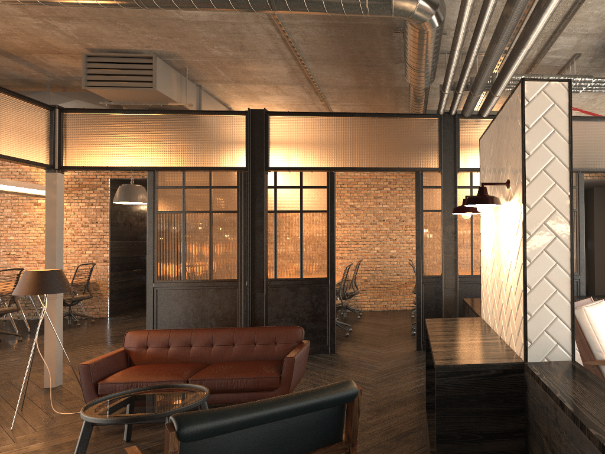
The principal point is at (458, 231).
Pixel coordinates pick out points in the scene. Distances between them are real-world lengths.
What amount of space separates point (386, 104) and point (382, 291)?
15.3 ft

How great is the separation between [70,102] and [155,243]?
5.70 feet

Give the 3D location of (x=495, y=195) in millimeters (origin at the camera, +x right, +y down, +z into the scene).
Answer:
(223, -214, 2920)

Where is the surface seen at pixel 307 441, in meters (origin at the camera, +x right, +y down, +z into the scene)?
(-0.61, 0.86, 2.00)

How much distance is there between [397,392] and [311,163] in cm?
247

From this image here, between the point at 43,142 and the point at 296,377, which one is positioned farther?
the point at 43,142

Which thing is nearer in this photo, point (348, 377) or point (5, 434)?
point (5, 434)

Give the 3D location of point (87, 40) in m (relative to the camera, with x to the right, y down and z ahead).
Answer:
(-3.13, -1.61, 4.14)

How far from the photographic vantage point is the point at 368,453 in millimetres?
3205

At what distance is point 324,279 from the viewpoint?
6106 mm

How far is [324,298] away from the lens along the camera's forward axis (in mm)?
6112

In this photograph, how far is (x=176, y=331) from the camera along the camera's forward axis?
429cm

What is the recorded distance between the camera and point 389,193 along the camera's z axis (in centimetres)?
992

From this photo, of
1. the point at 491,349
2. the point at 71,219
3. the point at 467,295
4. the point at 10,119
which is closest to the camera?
the point at 491,349

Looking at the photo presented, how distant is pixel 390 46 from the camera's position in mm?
4339

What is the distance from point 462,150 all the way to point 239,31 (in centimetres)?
235

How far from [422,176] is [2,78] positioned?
450 cm

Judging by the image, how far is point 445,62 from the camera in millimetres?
4740

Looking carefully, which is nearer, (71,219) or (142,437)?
(142,437)

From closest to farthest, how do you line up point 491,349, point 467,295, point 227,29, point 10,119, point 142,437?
point 491,349 < point 142,437 < point 227,29 < point 10,119 < point 467,295

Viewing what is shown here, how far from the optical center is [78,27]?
389 cm

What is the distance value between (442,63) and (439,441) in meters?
3.65

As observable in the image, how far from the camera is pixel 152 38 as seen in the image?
4120mm
